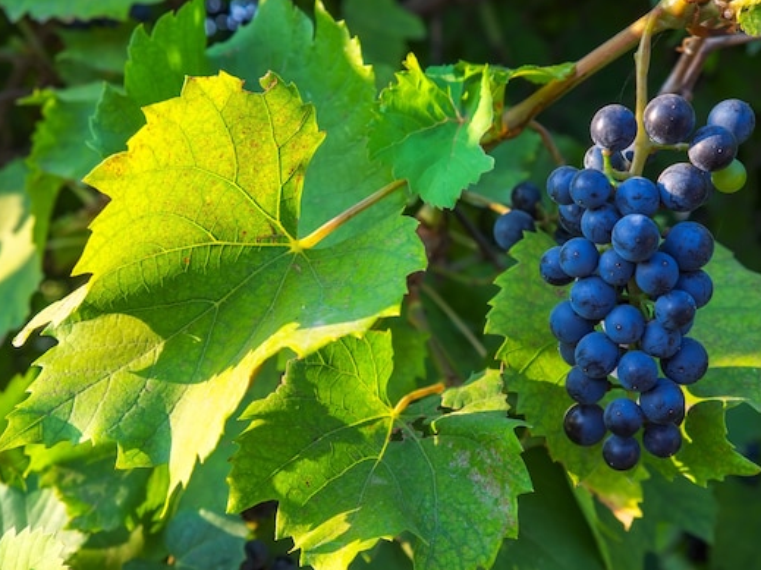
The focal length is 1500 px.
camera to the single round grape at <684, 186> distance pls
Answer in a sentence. That's 472 mm.
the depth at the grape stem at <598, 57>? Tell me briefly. 519 mm or so.
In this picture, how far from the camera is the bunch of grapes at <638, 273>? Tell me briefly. Looks like 470 mm.
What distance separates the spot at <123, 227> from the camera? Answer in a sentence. It's 486 mm away.
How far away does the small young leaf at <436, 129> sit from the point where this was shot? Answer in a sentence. Its depth is about 517 mm.
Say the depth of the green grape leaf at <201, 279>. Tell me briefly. 501 mm, roughly.
